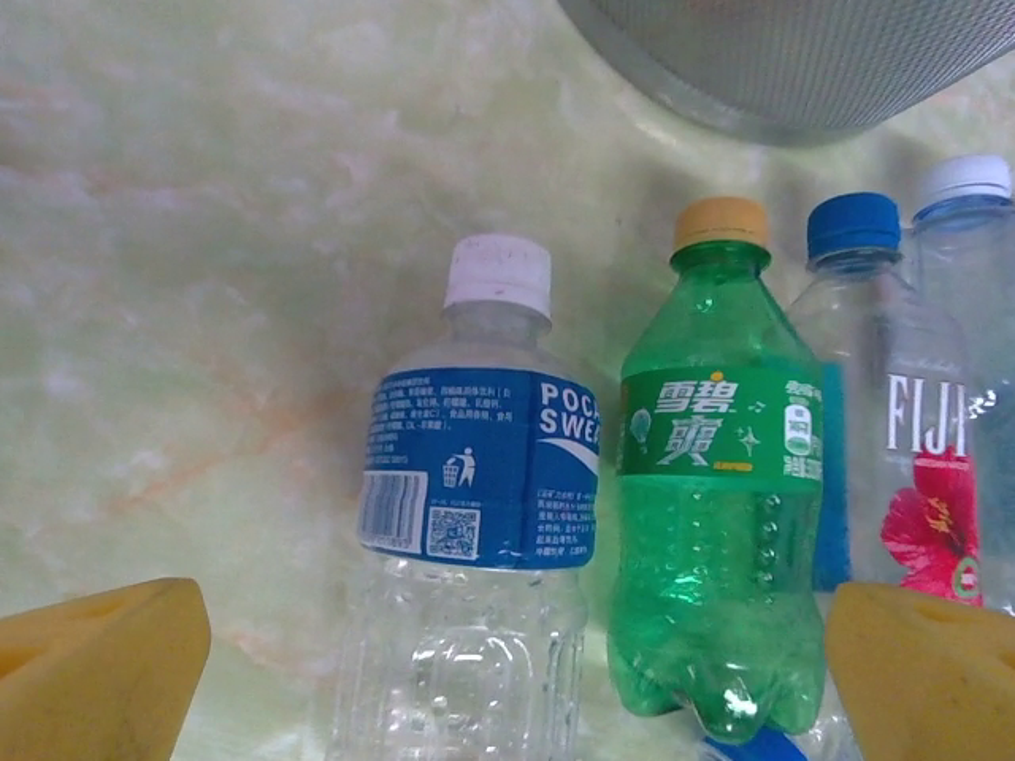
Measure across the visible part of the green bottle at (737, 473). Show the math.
Physical size: about 5.7 cm
Opposite edges: (619, 473), (822, 473)
Size in pixels = 822 - 619 = 203 px
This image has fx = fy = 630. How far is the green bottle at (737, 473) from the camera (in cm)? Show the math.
Distance = focal length * physical size / size in pixels = 630 * 5.7 / 203 = 17.7 cm
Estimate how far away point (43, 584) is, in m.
0.168
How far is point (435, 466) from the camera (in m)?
0.146
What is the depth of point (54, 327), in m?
0.179
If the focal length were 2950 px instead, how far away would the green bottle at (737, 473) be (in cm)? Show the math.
Distance = focal length * physical size / size in pixels = 2950 * 5.7 / 203 = 82.8 cm
